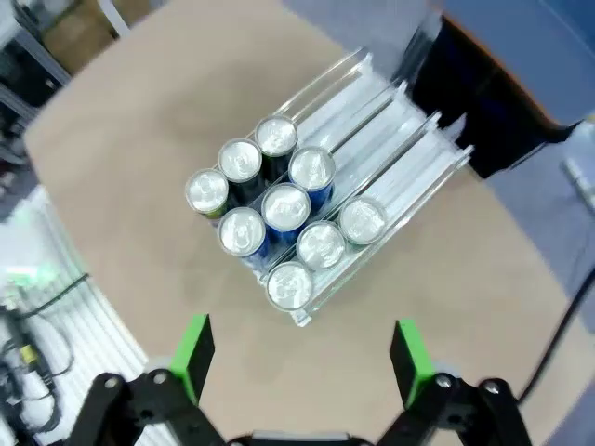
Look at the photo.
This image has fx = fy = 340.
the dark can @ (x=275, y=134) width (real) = 4.3 cm.
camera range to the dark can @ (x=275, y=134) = 38.7 cm.
